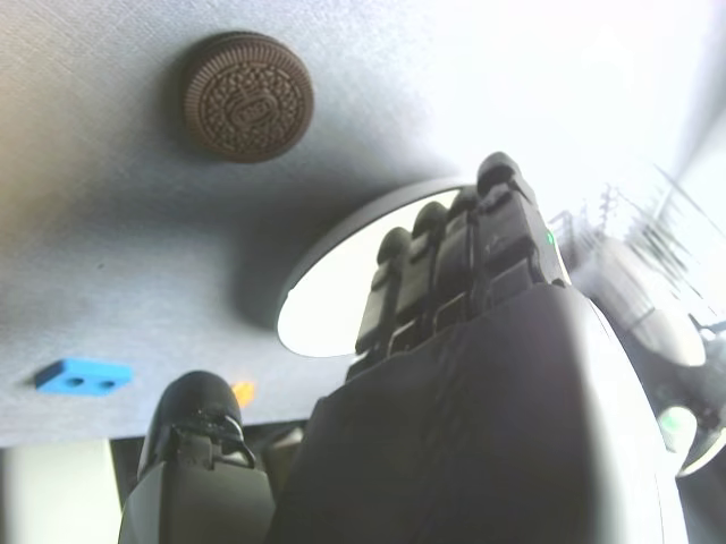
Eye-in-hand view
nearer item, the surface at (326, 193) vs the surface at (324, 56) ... surface at (324, 56)
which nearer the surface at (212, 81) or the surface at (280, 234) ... surface at (212, 81)
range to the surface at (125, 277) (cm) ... 17
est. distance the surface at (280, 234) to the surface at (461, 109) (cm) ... 11
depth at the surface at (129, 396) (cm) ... 27
